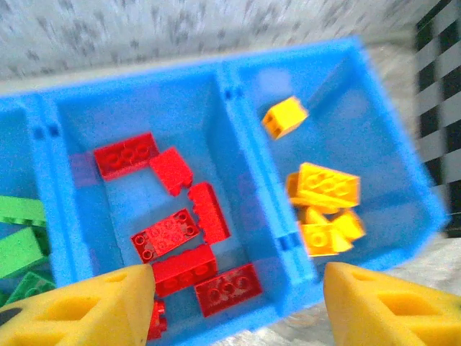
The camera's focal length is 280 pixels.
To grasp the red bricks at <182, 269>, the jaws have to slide left.
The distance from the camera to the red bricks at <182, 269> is 27 centimetres.
